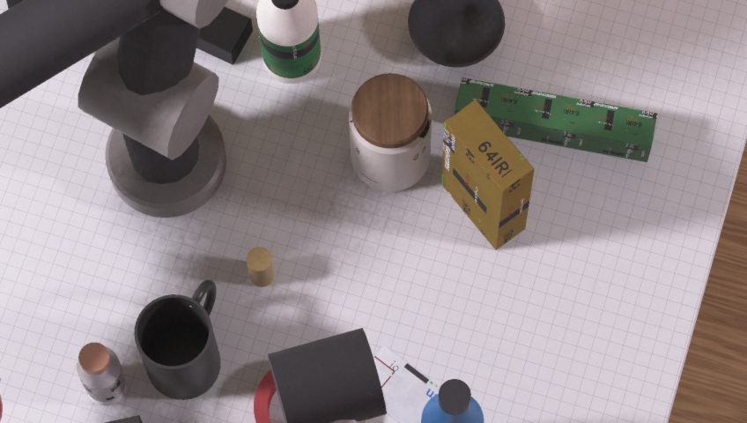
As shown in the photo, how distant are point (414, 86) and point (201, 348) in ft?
1.139

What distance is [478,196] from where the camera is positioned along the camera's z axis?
2301mm

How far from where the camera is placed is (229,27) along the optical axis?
7.985 feet

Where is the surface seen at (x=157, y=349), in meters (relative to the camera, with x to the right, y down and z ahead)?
(-0.222, 0.142, 2.343)

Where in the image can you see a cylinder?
(260,266)

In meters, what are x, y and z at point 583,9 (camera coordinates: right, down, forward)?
(0.228, -0.219, 2.472)

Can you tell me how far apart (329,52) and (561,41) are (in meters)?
0.251

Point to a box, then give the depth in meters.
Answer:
(486, 174), 2.226 meters

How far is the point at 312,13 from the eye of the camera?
2338mm

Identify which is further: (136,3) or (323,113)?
(323,113)

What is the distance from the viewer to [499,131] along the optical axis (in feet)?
7.330

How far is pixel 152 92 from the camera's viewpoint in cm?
218.4

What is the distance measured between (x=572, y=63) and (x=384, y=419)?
0.442 metres

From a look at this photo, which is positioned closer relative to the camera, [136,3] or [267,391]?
[136,3]

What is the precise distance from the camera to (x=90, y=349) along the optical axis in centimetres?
223.8

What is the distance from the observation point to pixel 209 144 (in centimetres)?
238.6

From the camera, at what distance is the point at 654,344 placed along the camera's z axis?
92.23 inches

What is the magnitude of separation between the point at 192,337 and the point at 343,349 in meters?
0.635

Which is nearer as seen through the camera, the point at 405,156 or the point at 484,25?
the point at 405,156
